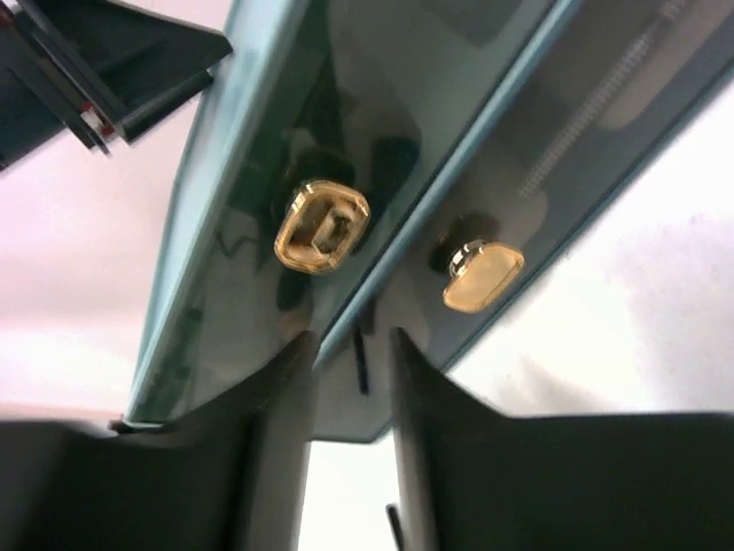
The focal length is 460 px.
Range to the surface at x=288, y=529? Roughly 8.8 cm from the viewpoint.
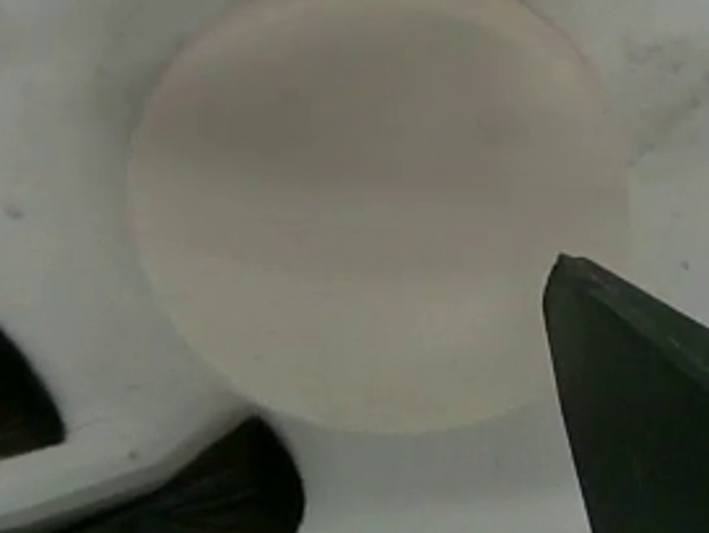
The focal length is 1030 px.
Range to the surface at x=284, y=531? Roughly 22.8 cm from the viewpoint.
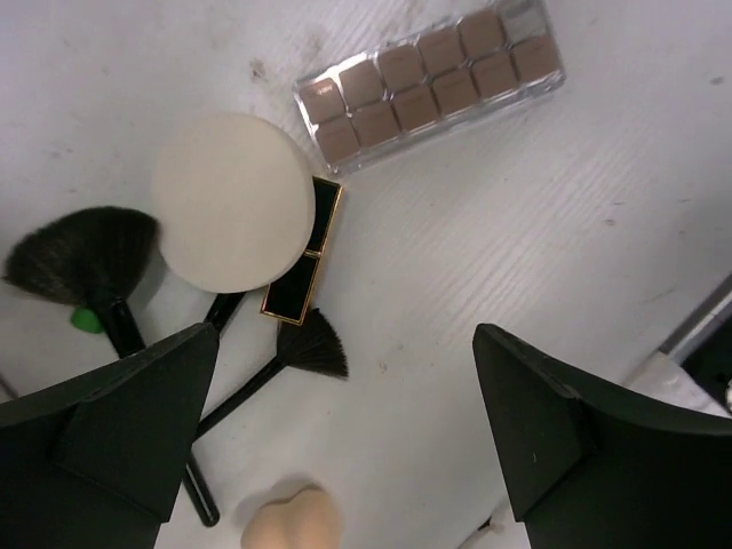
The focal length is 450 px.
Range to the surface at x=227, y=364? Roughly 25.4 cm from the viewpoint.
